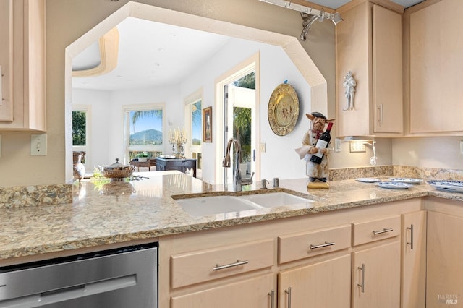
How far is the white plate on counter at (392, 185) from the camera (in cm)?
176.5
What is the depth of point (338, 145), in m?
2.133
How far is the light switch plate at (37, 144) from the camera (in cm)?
128.4
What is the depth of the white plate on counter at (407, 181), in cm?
198.4
